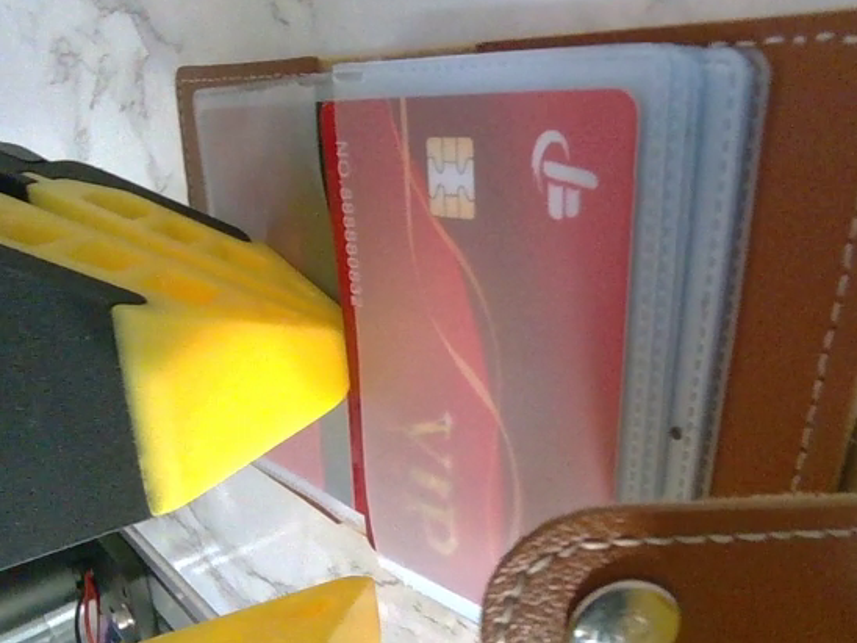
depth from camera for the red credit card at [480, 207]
roughly 83mm

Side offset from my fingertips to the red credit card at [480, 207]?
3mm to the left

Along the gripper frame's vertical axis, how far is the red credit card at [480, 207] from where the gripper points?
57mm up

